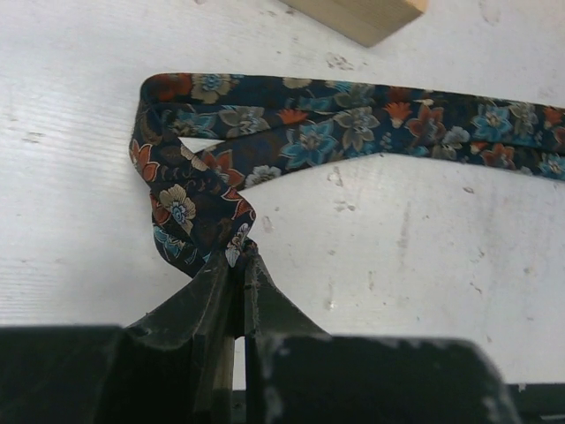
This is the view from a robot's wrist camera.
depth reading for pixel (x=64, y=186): 20.1 centimeters.
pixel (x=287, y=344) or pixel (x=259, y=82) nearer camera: Pixel (x=287, y=344).
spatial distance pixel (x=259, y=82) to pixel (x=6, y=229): 16.6 centimeters.
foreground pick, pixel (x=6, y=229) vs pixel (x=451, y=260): Pixel (x=6, y=229).
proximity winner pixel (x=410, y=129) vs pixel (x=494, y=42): Pixel (x=410, y=129).
